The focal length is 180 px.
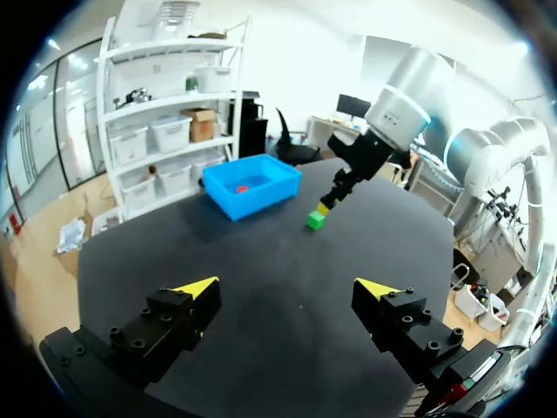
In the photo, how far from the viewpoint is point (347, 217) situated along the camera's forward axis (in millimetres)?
498

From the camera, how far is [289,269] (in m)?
0.334

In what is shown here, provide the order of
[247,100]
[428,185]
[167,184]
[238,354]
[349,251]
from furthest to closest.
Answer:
[428,185] > [247,100] > [167,184] > [349,251] > [238,354]

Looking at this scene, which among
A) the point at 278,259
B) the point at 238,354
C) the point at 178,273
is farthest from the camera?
the point at 278,259

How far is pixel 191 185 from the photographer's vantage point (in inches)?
57.39

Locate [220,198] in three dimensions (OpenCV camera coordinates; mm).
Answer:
(-157, -36, 419)

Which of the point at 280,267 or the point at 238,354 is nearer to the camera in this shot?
the point at 238,354

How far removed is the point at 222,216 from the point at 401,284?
0.446m

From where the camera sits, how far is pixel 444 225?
553 millimetres

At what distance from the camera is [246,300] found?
0.893 ft

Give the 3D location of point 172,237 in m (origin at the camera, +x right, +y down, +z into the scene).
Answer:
(-0.248, 0.053, 0.344)

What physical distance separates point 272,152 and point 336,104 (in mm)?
1855

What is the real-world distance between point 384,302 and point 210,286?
92mm

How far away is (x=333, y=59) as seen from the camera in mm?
2228

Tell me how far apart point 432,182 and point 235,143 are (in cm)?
288.2

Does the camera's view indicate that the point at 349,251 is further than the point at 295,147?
No

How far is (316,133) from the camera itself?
2961 mm

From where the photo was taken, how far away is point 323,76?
7.647 ft

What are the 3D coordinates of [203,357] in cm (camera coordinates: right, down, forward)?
(-11.8, 20.4, 18.0)

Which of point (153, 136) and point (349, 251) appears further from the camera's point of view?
point (153, 136)

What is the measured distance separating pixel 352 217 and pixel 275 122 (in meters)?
2.217

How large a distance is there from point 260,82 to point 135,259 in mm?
2299

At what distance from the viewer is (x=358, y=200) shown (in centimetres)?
58.3
